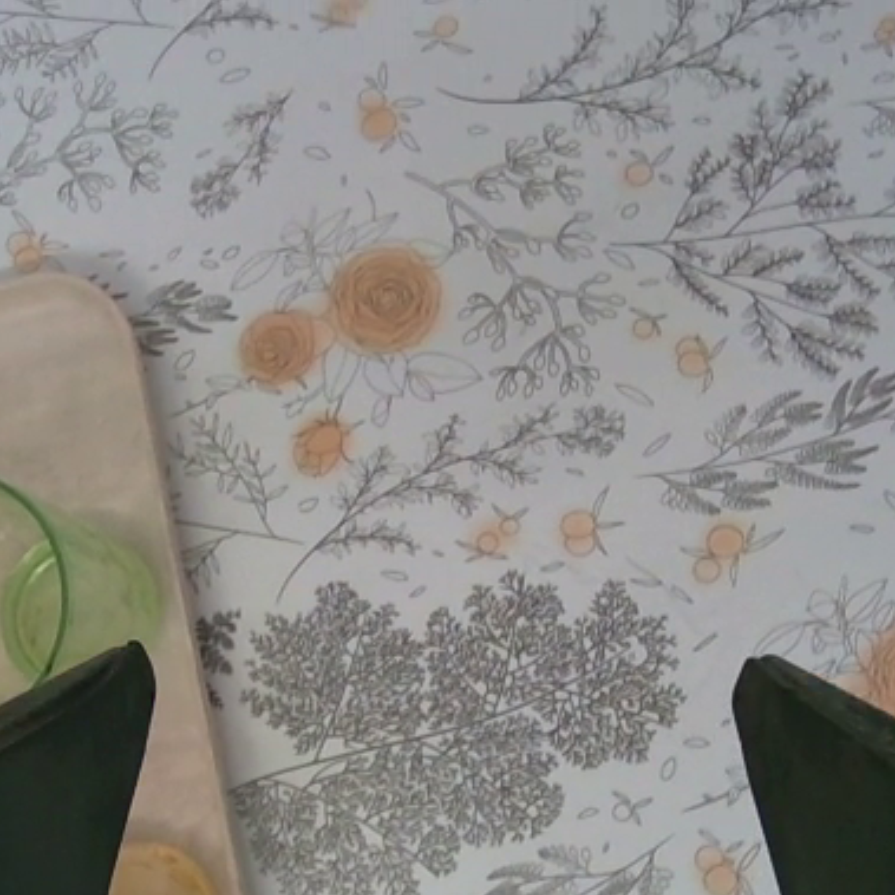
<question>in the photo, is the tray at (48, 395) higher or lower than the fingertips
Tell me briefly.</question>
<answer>In the photo, the tray at (48, 395) appears higher than the fingertips.</answer>
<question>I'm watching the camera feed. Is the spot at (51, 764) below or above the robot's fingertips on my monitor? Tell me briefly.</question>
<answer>In the 2D image, the spot at (51, 764) is below the robot's fingertips.</answer>
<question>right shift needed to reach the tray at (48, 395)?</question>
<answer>nope</answer>
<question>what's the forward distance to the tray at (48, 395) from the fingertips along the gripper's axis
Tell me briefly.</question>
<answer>Around 17.7 cm to go.</answer>
